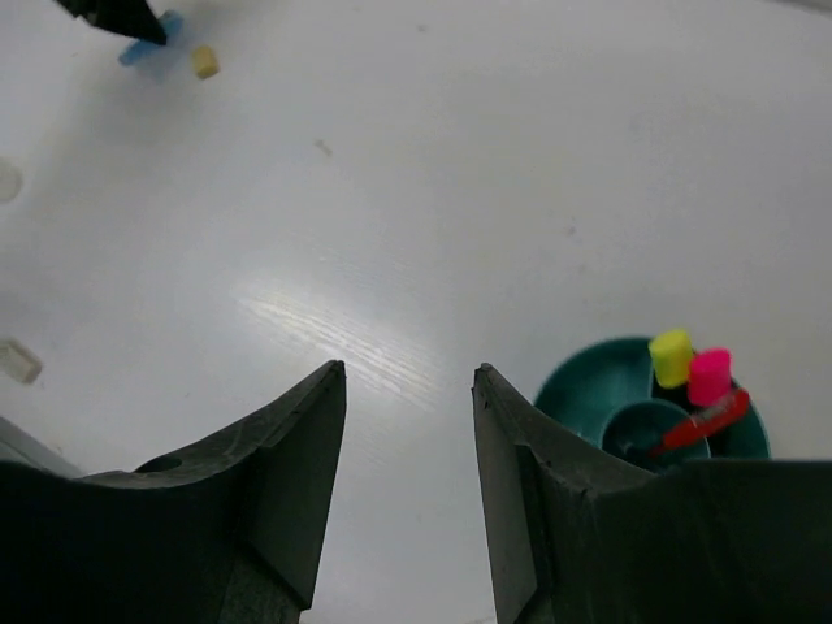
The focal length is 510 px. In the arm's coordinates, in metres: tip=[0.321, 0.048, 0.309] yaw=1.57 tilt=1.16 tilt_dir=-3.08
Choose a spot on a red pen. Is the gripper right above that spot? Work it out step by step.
Red pen: at (709, 421)
Spot straight below the gripper: (474, 428)
Gap right in the image ≈ 0.136 m
Gap up in the image ≈ -0.005 m
Image right, in the arm's axes = (cos(yaw), sin(yaw)) = (cos(1.57), sin(1.57)) = (0.001, 1.000)
Image up, in the arm's axes = (-sin(yaw), cos(yaw)) = (-1.000, 0.001)
Move = gap right × image right + gap up × image up = 0.136 × (0.001, 1.000) + (-0.005) × (-1.000, 0.001) = (0.005, 0.136) m
Target = tip + move = (0.321, 0.048) + (0.005, 0.136) = (0.326, 0.184) m
Distance to move = √(0.005² + 0.136²) = 0.136 m
Lined up (within 0.02 m)? 0.136 ≥ 0.02, so no
